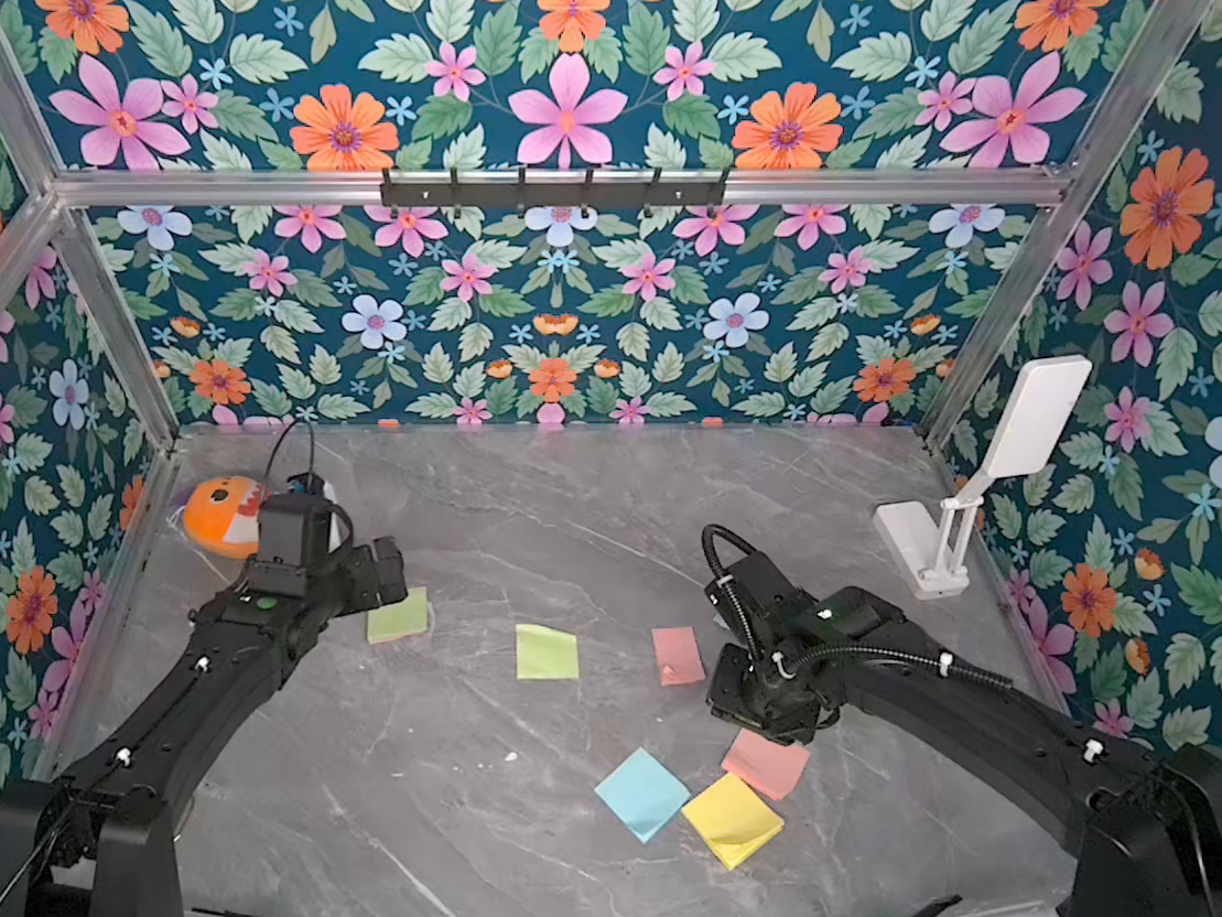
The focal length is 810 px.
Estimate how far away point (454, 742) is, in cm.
92.3
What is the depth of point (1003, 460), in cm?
86.4
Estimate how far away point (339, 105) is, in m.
0.887
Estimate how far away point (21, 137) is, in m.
0.886
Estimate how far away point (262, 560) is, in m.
0.680
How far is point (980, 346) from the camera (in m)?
1.118
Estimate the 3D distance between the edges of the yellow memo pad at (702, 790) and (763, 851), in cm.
8.3
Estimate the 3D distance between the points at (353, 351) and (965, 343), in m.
0.870
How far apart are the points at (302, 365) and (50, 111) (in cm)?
41.9
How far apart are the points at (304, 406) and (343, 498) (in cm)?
17.8
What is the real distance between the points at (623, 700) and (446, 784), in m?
0.226
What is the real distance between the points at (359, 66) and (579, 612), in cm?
67.1
